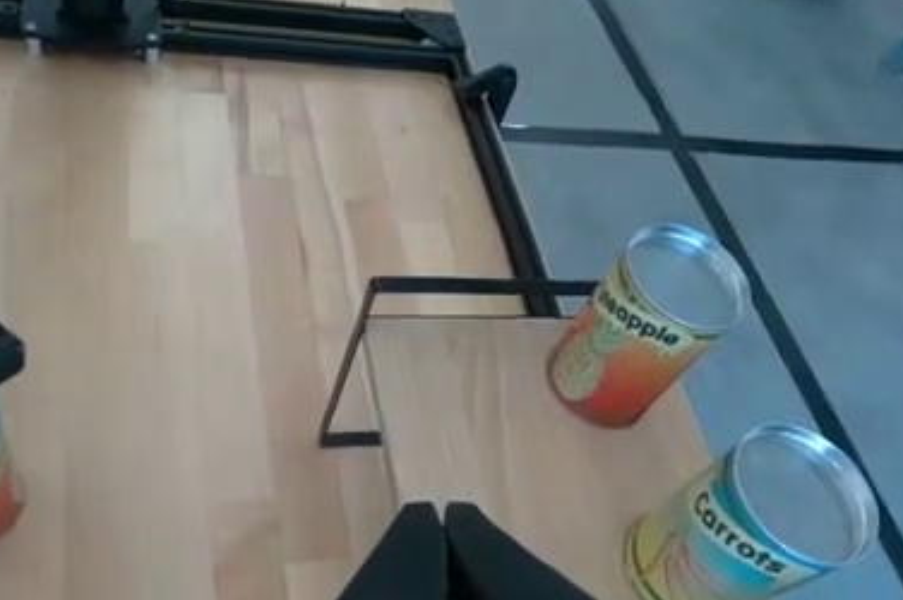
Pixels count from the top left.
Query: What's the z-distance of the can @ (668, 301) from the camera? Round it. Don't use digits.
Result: Thirty-eight centimetres
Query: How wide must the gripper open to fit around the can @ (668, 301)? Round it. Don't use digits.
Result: Six centimetres
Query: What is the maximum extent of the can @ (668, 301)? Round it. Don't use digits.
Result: Twelve centimetres
